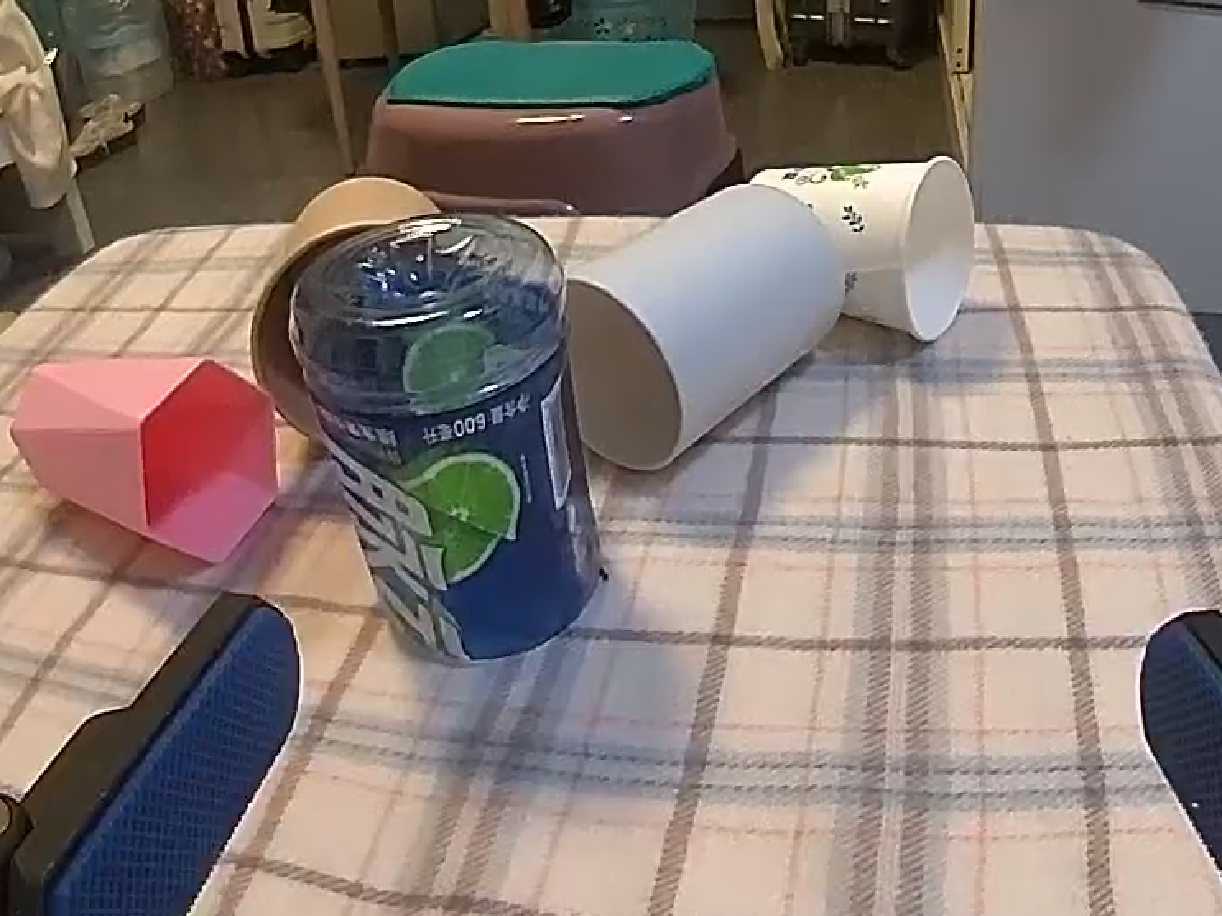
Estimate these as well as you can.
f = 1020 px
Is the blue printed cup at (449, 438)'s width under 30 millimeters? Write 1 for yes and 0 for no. 0
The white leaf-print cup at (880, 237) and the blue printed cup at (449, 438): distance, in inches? About 7.7 inches.
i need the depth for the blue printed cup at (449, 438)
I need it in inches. About 9.1 inches.
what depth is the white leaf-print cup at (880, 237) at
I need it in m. About 0.372 meters.
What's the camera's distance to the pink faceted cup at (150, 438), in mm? About 276 millimeters.
